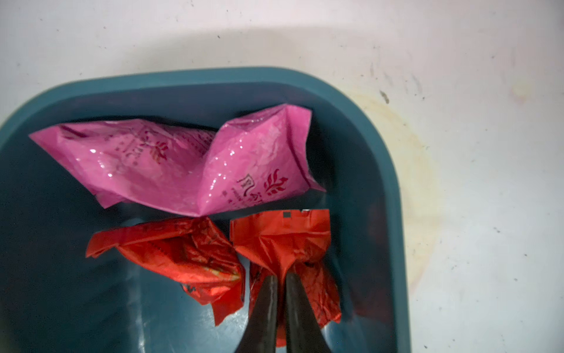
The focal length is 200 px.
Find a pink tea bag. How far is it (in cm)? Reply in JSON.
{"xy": [189, 172], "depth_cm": 9.3}
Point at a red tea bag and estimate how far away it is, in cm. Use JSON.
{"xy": [183, 248], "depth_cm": 10.4}
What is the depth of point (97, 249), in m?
0.10
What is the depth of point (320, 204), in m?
0.14
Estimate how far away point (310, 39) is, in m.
0.15
